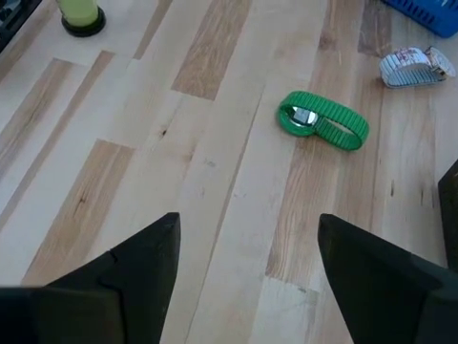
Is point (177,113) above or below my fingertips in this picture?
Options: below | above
above

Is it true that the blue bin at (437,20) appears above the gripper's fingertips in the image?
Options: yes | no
yes

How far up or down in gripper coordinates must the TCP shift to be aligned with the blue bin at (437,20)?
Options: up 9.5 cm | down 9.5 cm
up 9.5 cm

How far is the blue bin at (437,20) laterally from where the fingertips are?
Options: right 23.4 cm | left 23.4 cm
right 23.4 cm

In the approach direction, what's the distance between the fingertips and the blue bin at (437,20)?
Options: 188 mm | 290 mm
290 mm

